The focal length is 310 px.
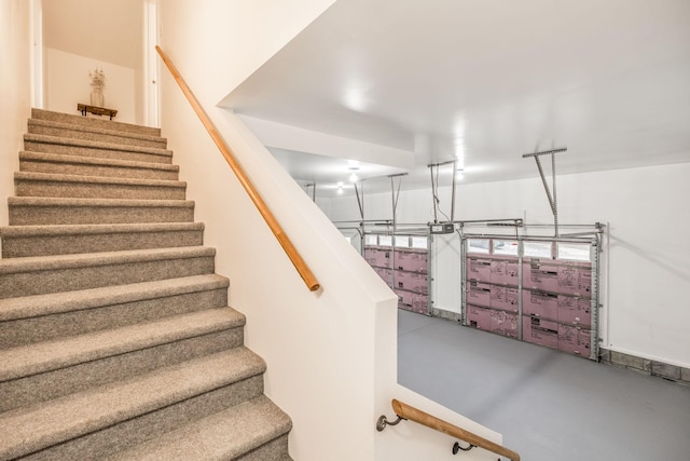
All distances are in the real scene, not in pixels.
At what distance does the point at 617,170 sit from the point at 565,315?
2.24 meters

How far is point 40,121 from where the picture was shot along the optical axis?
2.37 m

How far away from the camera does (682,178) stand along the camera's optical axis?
3.80m

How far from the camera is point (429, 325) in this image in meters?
6.02

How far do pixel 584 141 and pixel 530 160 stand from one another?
30.2 inches

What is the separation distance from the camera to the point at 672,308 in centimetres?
388

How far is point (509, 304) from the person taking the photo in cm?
539

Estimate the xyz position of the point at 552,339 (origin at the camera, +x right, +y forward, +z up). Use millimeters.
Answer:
(3280, 4875, -1721)

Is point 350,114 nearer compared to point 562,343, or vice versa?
point 350,114

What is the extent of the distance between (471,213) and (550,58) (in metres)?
4.95

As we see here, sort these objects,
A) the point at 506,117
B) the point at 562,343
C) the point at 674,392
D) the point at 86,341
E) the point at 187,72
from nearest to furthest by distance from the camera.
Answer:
the point at 86,341
the point at 506,117
the point at 187,72
the point at 674,392
the point at 562,343

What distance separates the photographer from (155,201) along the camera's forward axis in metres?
2.18

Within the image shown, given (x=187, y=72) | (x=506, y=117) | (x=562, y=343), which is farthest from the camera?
(x=562, y=343)

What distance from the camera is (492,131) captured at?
2324 millimetres

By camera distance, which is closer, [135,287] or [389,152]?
[135,287]

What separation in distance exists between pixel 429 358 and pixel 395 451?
3.76 m

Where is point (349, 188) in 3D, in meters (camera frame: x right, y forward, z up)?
(0.10, 6.41, 0.87)

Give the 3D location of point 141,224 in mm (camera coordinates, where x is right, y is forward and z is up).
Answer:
(-1326, 2012, 42)

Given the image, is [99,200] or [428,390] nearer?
[99,200]

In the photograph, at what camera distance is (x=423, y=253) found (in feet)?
22.0

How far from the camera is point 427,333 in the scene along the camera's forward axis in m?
5.60

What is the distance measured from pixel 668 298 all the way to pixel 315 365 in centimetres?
498

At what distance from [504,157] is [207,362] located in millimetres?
3226
